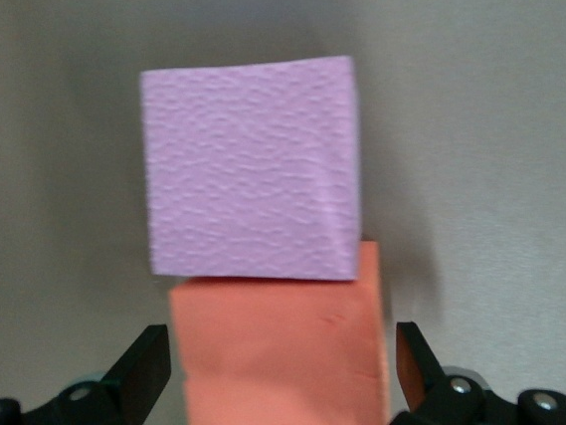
[request] alignment move for the pale pink block located at (249,167) in m?
[reply] 0.006 left, then 0.072 up
[request] fingers to the orange block located at (278,355) how far
I need it in m. Just the number.
[reply] 0.050
